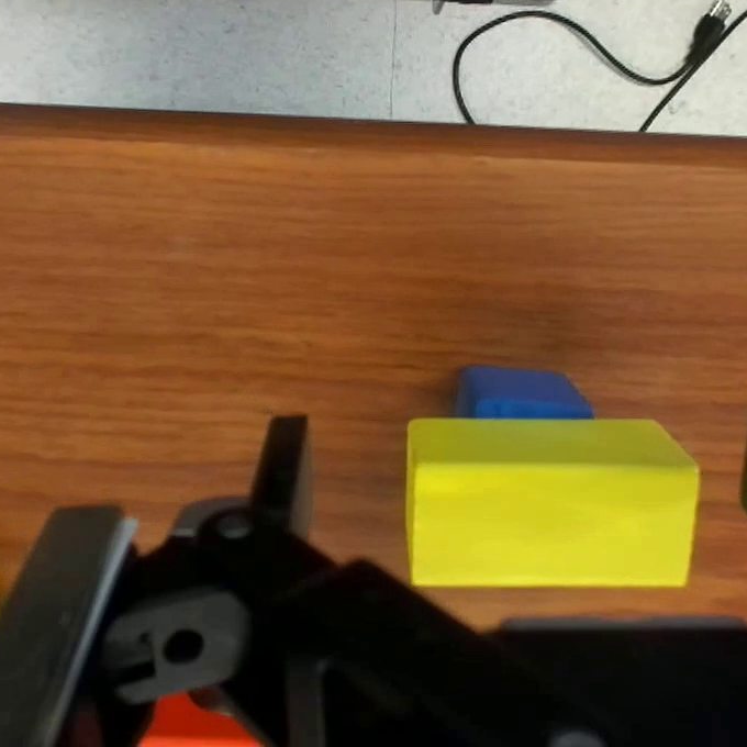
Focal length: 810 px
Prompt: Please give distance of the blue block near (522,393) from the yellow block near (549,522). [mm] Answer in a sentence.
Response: The real-world distance between the blue block near (522,393) and the yellow block near (549,522) is approximately 53 millimetres.

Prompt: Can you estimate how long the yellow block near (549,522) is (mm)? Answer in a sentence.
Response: The longest side of the yellow block near (549,522) is approximately 56 millimetres.

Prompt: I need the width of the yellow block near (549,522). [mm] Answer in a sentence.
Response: The span of the yellow block near (549,522) from edge to edge is 34 millimetres.

